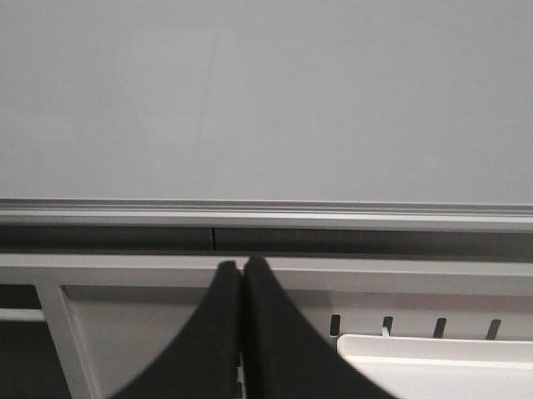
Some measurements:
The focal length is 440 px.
- Need to align with the board @ [241, 71]: what's my horizontal and vertical correction, in cm?
- left: 0.0 cm; up: 3.4 cm
- Measure how far the white tray @ [442, 363] is from the gripper's fingertips. (in cm)
- 30.6 cm
- How far does the TCP still need to travel forward to reach the level of the board @ [241, 71], in cm?
- 16.7 cm
